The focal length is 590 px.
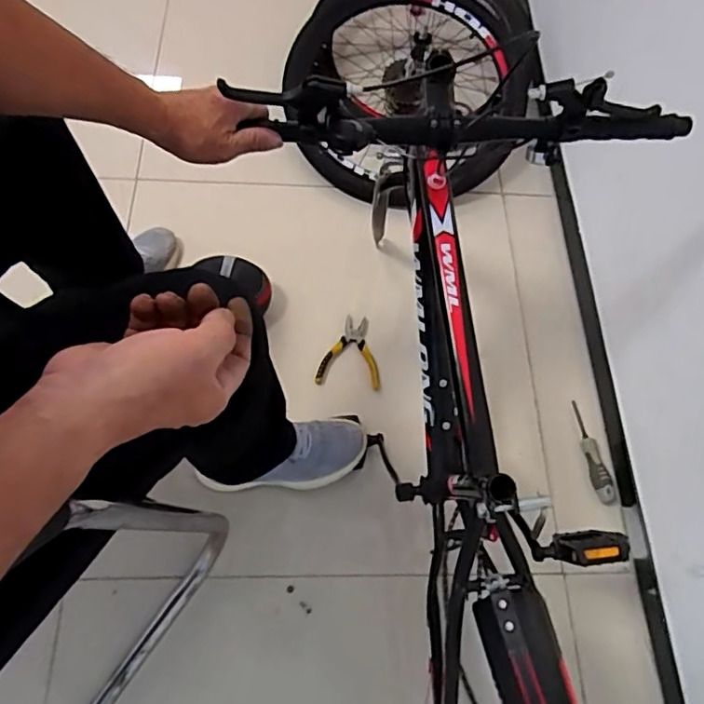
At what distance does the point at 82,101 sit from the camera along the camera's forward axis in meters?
0.51

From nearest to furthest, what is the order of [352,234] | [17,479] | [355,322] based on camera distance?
[17,479] → [355,322] → [352,234]

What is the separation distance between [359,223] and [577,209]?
0.46 meters

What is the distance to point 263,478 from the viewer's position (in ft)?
3.17

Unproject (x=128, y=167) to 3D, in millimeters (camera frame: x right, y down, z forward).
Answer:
(-490, -404, 1279)

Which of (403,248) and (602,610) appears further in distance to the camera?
(403,248)

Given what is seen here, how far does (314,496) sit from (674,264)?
2.571ft

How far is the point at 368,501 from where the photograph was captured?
100.8cm

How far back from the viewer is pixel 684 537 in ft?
3.21

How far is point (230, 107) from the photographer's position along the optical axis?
60.1 centimetres

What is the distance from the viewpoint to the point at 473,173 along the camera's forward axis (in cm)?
124.8

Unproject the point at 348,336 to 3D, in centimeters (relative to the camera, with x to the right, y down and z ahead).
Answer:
(-0.6, -3.0, 113.1)

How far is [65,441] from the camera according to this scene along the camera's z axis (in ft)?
1.00

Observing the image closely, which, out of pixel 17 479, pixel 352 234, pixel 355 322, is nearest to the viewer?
pixel 17 479

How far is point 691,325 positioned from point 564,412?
10.53 inches

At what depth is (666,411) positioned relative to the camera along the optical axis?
105.8 cm

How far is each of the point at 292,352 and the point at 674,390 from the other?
70.2cm

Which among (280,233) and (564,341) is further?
(280,233)

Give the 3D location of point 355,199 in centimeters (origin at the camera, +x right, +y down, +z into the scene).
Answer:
(0.7, -33.4, 128.5)

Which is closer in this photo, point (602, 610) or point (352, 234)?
point (602, 610)

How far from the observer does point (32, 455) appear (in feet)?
0.98

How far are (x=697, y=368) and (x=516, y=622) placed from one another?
62.7 centimetres

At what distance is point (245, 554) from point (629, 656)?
2.090 ft
